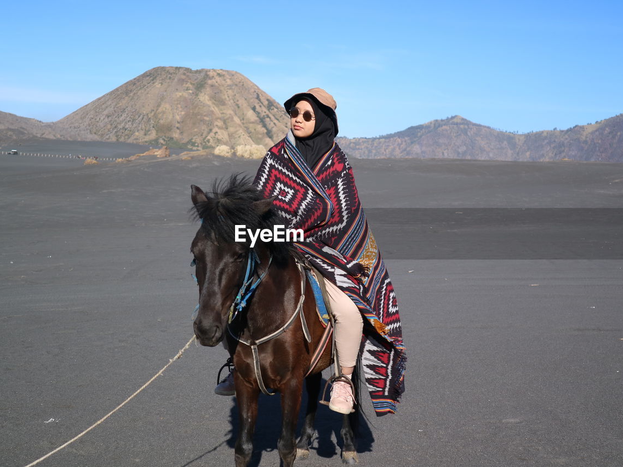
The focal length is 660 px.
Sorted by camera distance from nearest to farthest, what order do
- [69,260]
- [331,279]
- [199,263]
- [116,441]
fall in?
[199,263], [331,279], [116,441], [69,260]

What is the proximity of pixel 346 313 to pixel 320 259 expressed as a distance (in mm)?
373

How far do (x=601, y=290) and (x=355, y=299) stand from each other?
799cm

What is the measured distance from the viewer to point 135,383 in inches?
249

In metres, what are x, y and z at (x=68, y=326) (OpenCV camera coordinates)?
(-3.10, 1.18, 8.52)

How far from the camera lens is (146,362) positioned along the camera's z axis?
6993mm

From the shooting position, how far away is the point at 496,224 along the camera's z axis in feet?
64.3

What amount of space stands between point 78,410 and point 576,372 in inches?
187

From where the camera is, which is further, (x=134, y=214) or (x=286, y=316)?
(x=134, y=214)

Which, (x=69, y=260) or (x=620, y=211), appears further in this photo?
(x=620, y=211)

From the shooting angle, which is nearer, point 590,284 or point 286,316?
point 286,316

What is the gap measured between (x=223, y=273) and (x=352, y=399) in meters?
1.38

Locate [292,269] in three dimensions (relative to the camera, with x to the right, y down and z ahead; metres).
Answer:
(-0.11, 0.21, 3.90)

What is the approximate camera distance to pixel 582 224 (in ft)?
63.7

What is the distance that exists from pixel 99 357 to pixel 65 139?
209ft

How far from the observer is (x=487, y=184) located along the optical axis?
29178mm

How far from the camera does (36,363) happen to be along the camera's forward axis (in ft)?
22.7

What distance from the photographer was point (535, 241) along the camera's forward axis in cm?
1667

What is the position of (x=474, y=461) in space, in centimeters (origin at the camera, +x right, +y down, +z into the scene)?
(113, 158, 457)

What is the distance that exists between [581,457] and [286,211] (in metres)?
2.73

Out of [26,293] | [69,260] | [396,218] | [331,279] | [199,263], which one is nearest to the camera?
[199,263]

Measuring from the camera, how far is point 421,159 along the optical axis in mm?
40044

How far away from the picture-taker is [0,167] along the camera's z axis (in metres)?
33.9
